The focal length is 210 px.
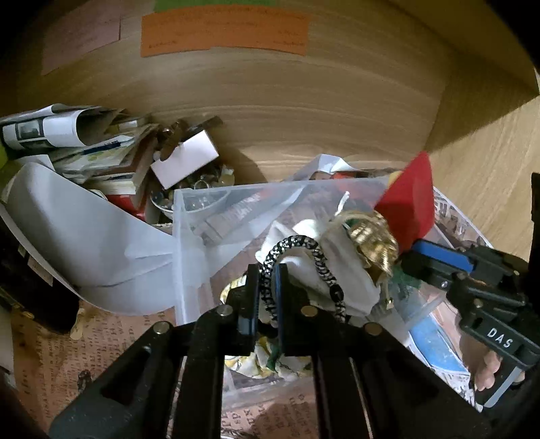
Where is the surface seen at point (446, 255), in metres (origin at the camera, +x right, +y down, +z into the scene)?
(0.139, 0.029, 0.117)

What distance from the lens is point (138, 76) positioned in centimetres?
17.0

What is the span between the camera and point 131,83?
0.17 metres

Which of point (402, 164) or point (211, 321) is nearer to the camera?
point (211, 321)

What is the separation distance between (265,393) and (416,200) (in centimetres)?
19.0

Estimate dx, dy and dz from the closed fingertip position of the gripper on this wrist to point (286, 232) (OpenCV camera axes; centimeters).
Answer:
(1.3, -2.4, 2.5)

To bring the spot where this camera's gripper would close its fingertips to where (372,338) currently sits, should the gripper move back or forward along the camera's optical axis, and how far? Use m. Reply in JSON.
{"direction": "back", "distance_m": 0.073}

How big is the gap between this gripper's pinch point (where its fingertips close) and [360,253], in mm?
65

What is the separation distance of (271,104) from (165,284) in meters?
0.25

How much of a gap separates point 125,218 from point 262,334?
17.2cm

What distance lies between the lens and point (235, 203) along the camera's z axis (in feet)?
0.62

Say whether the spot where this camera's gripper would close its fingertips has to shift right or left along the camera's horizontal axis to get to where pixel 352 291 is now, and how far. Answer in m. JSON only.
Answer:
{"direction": "right", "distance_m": 0.057}

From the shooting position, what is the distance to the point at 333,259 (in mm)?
135

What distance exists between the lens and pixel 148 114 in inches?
8.16

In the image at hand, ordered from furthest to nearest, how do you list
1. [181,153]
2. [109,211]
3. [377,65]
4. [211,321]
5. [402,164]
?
[402,164], [377,65], [181,153], [109,211], [211,321]

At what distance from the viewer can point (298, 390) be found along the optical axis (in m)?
0.12

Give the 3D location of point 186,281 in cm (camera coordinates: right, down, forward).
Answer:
(-5.0, 3.8, 11.3)

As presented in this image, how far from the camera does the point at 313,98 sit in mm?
252

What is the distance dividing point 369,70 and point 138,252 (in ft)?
1.28

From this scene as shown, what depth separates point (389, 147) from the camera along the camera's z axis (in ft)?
1.10

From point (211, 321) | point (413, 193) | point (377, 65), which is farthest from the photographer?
point (377, 65)

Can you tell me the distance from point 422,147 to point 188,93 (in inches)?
17.99

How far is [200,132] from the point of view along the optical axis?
0.19m

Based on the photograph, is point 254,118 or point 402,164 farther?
point 402,164

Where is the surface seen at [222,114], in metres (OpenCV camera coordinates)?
(-0.062, -0.135, 0.243)

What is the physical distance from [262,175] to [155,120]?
183 mm
